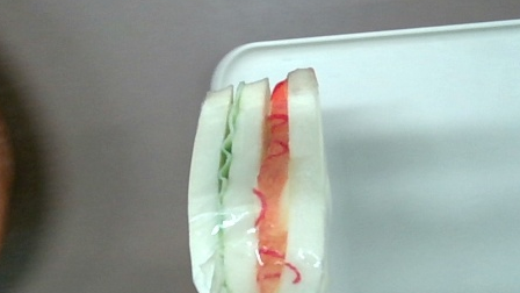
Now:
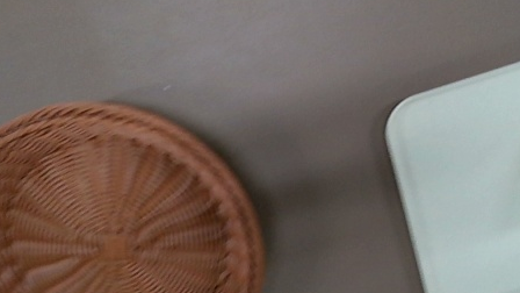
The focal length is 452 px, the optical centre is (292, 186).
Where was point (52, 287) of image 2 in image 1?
out of view
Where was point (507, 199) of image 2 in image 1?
[373, 220]
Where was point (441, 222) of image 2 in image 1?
hidden
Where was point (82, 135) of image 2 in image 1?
out of view
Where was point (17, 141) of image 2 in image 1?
out of view
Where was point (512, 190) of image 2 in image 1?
[381, 209]
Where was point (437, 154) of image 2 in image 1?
hidden
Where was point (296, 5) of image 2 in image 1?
out of view
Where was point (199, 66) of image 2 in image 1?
out of view
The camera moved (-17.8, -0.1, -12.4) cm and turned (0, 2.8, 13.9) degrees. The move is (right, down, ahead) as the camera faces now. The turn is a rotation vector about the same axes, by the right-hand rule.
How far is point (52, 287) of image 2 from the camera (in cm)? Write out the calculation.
In image 1: out of view, so can't triangulate
Depth by eye ≈ 46.5 cm
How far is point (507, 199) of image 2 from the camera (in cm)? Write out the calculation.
In image 1: (373, 220)
Lens distortion: small
Corrected for the turn = (373, 220) rotated by (0, -2.8, -13.9) degrees = (356, 202)
Disparity in x = 356 - 507 = -151 px
Pixels from centre = 356 - 292 = 64 px
Depth = (focal length * move right - pixels from centre * move ahead) / disparity = (452 * (-17.8) - 64 * (-12.4)) / (-151) = (-8045.6 - (-793.6)) / (-151) = -7252 / (-151) = 48.0 cm
